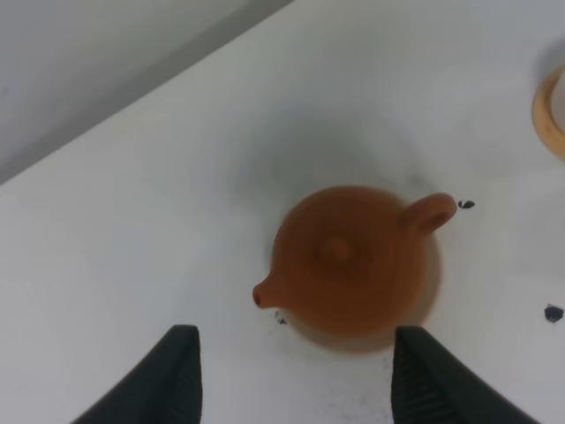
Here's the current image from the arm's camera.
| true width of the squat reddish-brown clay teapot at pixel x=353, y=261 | 103 millimetres. |
